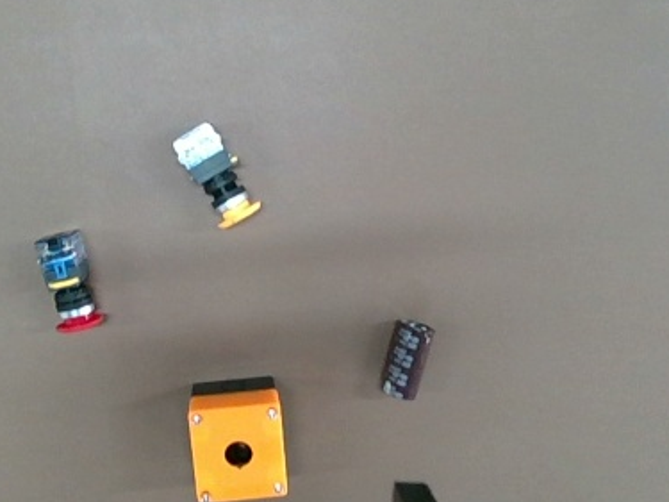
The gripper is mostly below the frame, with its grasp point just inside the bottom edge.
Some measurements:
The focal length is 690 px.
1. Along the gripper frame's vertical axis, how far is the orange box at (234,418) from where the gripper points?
0.115 m down.
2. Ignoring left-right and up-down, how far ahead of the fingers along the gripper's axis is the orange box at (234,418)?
0.360 m.
